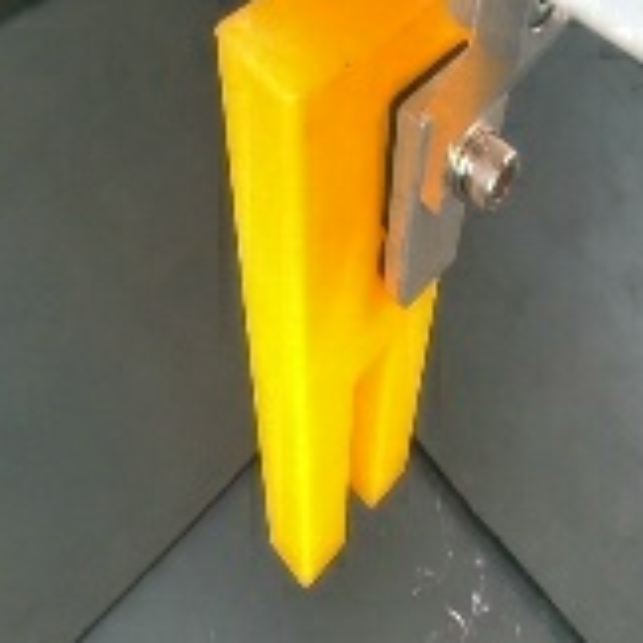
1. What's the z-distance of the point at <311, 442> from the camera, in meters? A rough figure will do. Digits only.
0.17
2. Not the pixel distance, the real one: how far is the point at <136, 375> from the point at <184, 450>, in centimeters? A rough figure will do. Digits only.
4
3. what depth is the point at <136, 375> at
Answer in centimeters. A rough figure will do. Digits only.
32
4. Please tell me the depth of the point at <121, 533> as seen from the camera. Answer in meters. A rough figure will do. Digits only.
0.33
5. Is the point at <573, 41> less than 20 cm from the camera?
No
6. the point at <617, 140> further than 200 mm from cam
Yes
